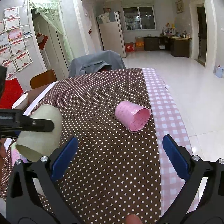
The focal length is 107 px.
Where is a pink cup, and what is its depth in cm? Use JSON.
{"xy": [133, 116], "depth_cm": 23.3}
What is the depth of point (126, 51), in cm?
402.9
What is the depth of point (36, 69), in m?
1.09
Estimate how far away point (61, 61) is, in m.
1.97
